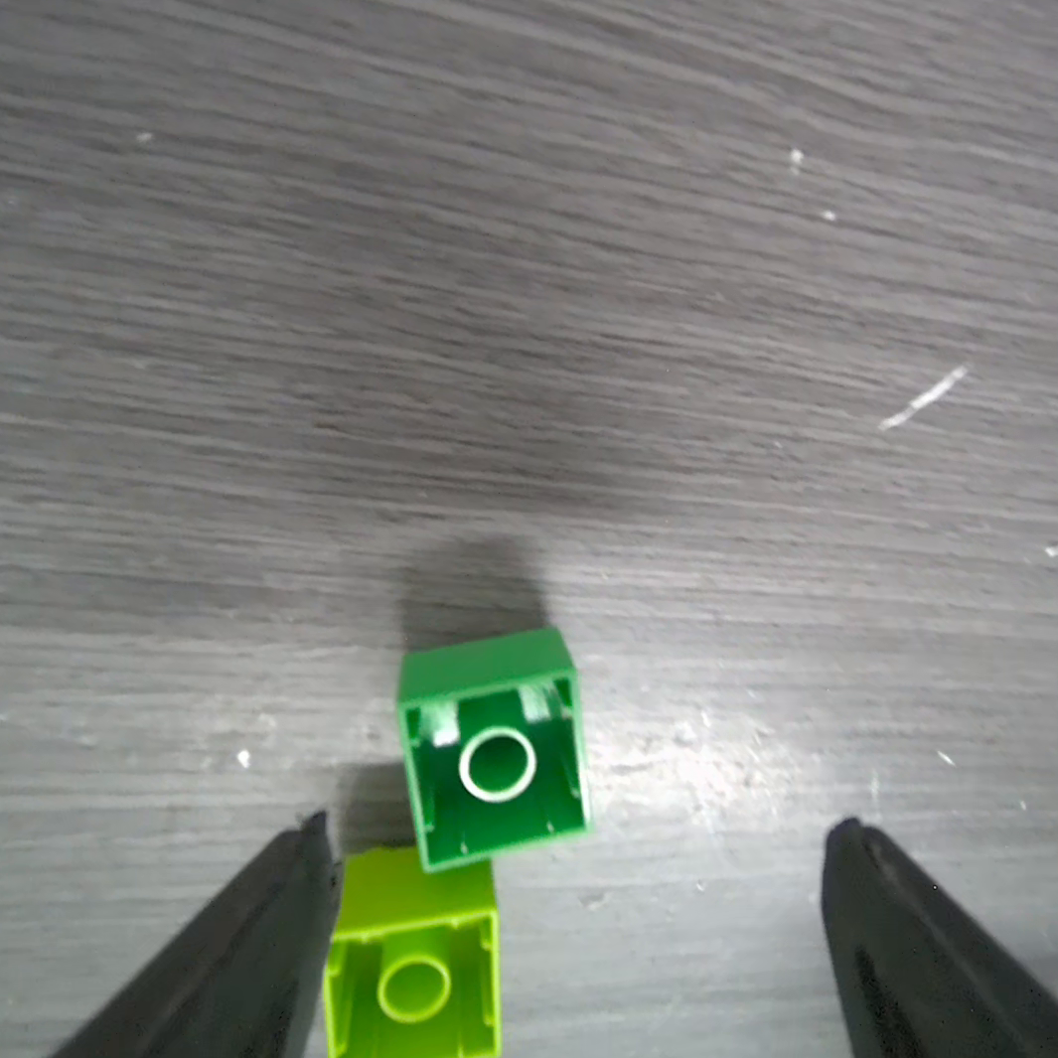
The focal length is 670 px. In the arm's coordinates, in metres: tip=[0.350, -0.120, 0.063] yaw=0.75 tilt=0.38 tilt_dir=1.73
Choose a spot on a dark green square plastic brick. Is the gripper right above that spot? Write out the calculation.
Dark green square plastic brick: pixel (493, 746)
Spot straight below the gripper: (531, 761)
Error right in the picture ~ -0.006 m
Error up in the picture ~ 0.002 m
Picture right, in the arm's axes = (cos(yaw), sin(yaw)) = (cos(0.75), sin(0.75)) = (0.732, 0.682)
Picture up, in the arm's axes = (-sin(yaw), cos(yaw)) = (-0.682, 0.732)
Move = error right * picture right + error up * picture up = -0.006 * (0.732, 0.682) + 0.002 * (-0.682, 0.732) = (-0.006, -0.003) m
New position = tip + move = (0.350, -0.120) + (-0.006, -0.003) = (0.344, -0.123) m
Distance to move = sqrt((-0.006)**2 + (-0.003)**2) = 0.007 m
Lined up (within 0.02 m)? 0.007 < 0.02, so yes
